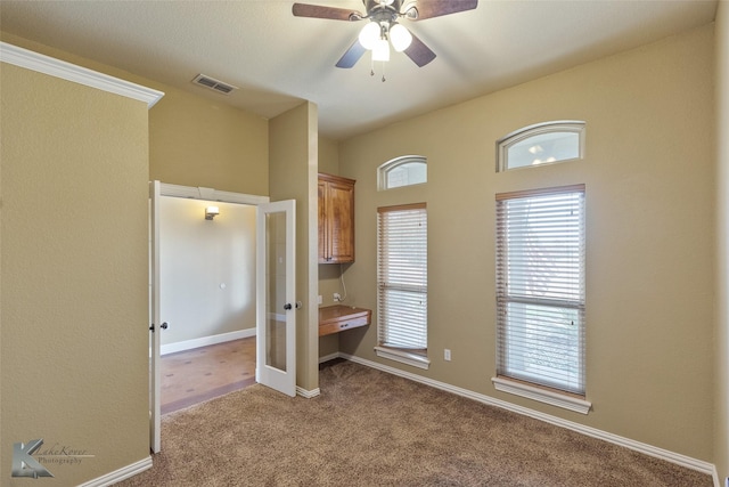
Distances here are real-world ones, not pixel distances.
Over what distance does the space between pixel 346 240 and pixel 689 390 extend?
11.6 ft

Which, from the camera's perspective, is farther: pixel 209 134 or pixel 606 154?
pixel 209 134

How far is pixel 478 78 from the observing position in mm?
3049

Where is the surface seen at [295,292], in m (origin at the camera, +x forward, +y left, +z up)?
(3.61, 0.74, -0.53)

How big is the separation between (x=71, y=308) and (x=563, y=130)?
13.3ft

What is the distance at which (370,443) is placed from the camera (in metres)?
2.71

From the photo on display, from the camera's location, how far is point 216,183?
3.61 m

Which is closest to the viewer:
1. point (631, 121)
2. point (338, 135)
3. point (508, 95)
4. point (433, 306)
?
point (631, 121)

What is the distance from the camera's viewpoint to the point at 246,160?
3.88 meters

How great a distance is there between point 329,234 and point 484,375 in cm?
240

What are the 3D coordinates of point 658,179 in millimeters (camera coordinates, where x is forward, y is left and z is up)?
(2518, -2210, 479)

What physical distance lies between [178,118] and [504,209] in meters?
3.34

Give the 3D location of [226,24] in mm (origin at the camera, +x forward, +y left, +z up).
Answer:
(2318, 957, 1512)

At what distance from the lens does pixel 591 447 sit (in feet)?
8.61

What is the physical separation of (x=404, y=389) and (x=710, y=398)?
2.46 m

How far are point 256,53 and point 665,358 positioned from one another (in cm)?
388

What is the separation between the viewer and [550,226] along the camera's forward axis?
3043mm

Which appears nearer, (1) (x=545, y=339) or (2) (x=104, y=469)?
(2) (x=104, y=469)

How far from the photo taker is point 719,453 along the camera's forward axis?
7.04ft

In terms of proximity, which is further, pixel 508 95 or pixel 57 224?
pixel 508 95

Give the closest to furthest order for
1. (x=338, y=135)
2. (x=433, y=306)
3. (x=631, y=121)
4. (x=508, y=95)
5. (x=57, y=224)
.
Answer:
(x=57, y=224), (x=631, y=121), (x=508, y=95), (x=433, y=306), (x=338, y=135)

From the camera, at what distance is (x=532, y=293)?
10.3ft

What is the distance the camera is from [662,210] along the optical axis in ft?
8.22
